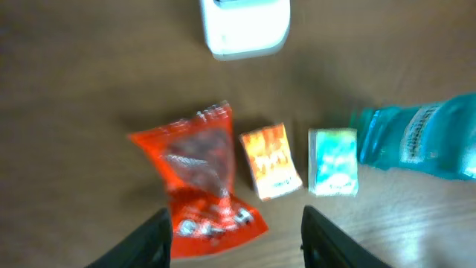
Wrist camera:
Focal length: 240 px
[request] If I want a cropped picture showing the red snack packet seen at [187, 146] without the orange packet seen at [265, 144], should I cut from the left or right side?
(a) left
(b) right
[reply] (b)
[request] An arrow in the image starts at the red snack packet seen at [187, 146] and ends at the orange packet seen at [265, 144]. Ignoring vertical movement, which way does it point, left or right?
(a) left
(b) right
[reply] (b)
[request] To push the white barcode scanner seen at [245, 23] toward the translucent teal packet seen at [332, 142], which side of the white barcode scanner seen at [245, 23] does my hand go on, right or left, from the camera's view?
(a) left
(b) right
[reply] (a)
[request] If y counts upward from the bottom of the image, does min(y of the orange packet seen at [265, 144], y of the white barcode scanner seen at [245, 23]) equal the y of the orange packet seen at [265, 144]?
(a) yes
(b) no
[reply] (a)
